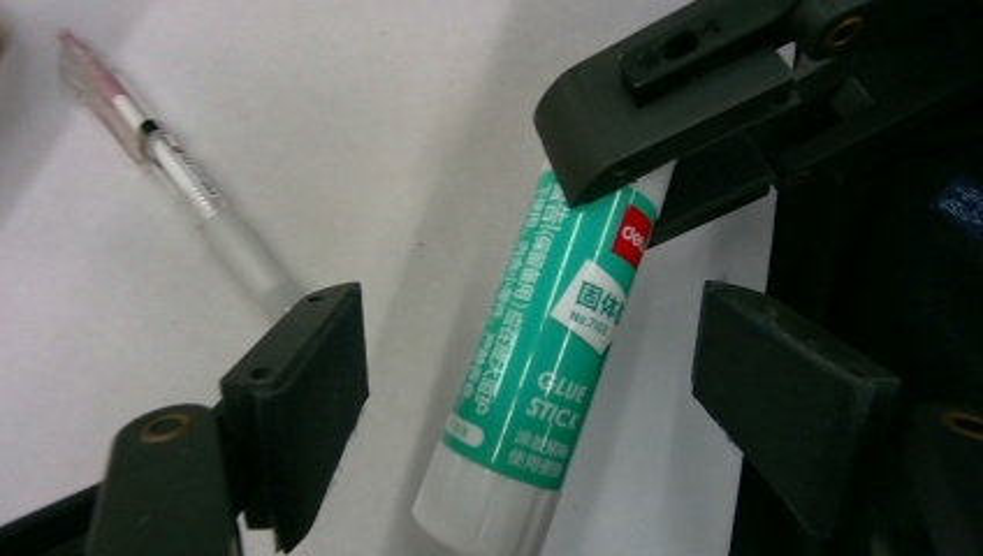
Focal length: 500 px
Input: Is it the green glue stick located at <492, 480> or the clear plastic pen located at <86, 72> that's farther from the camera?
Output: clear plastic pen
